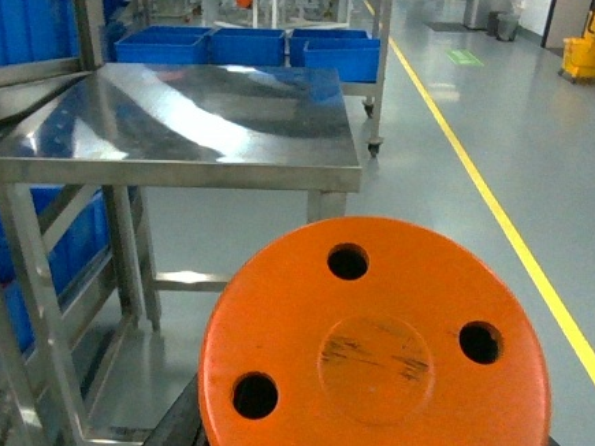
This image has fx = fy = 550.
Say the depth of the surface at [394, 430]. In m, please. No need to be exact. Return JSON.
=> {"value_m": 0.07}
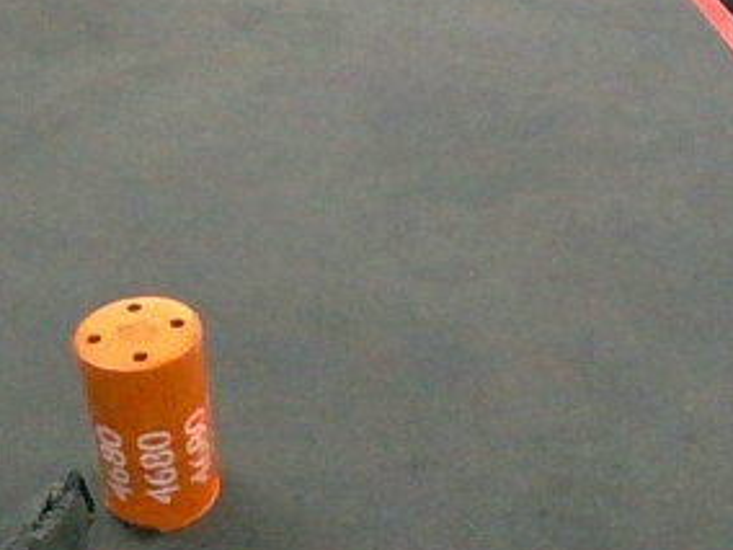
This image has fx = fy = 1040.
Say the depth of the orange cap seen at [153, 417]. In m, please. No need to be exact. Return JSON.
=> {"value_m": 0.36}
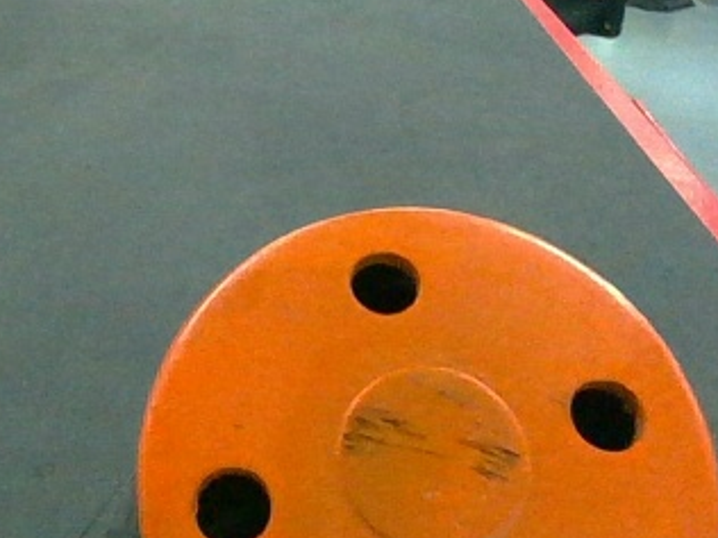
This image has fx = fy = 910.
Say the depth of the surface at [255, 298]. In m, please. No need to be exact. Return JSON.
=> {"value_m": 0.07}
